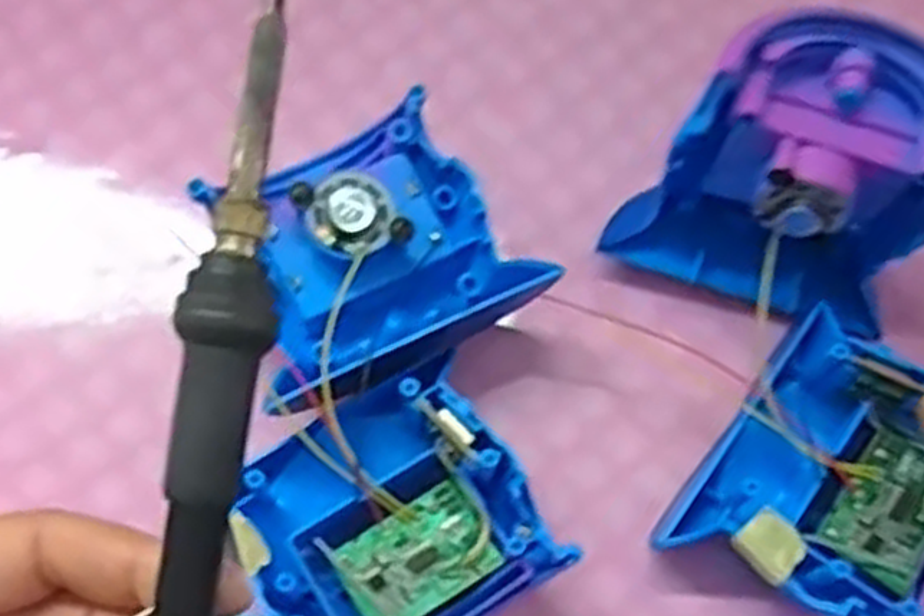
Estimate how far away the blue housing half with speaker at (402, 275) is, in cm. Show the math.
Edges: (266, 413), (520, 258)
True size ≈ 9.5 cm
Size in pixels = √((520 − 266)² + (413 − 258)²) = 298 px
Focal length ≈ 1090 px
Depth = focal length × true size / size in pixels = 1090 × 9.5 / 298 = 34.7 cm
